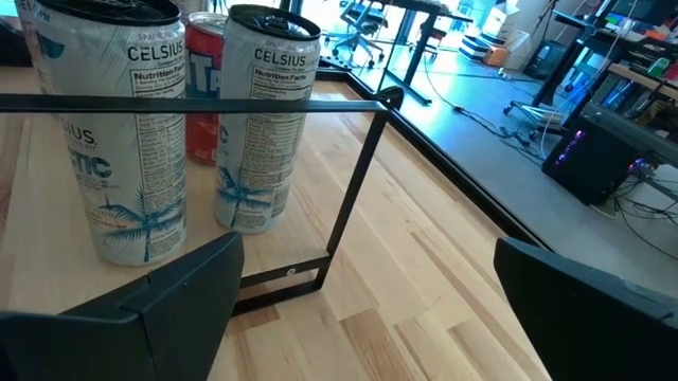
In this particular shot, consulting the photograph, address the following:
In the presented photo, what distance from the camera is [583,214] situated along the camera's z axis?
237.9 cm

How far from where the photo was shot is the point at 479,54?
4.632 m

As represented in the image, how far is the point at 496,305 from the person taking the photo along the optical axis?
0.351m

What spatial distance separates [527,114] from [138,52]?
4.005m

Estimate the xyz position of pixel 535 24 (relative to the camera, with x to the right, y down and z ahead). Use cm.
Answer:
(242.2, -208.5, 429.0)

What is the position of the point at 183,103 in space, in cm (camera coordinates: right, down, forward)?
(-6.8, -3.7, 14.5)

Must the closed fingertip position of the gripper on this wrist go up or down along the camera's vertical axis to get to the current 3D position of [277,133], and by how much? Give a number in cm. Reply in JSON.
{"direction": "up", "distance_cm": 5.3}

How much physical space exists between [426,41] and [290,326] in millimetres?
3427

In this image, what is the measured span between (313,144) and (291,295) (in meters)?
0.255

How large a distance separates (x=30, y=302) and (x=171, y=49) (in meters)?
0.170

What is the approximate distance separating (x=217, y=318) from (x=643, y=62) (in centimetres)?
367.6

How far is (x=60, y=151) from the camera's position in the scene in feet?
0.982

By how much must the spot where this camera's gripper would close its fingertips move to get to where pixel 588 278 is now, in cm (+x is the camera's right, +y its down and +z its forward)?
(4.4, 0.1, -3.4)

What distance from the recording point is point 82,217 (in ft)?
0.822

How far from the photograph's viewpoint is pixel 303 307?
292mm

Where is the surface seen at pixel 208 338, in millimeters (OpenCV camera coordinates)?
(-33, 36, 83)

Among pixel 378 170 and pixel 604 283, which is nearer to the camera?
pixel 604 283

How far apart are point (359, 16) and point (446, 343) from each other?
3.678 meters

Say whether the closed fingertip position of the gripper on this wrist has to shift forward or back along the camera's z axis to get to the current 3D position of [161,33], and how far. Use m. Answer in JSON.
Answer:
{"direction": "forward", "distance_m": 0.046}

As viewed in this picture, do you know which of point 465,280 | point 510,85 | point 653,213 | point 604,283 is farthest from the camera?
point 510,85

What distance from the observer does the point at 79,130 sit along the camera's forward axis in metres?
0.164

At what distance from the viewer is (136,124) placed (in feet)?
0.555

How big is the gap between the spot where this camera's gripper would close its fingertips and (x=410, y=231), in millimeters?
307

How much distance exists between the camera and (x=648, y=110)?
2.640 metres

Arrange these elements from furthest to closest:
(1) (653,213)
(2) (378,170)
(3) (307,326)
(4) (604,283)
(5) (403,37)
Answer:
(5) (403,37) → (1) (653,213) → (2) (378,170) → (3) (307,326) → (4) (604,283)

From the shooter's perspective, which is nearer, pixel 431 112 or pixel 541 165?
pixel 541 165

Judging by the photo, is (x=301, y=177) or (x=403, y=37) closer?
(x=301, y=177)
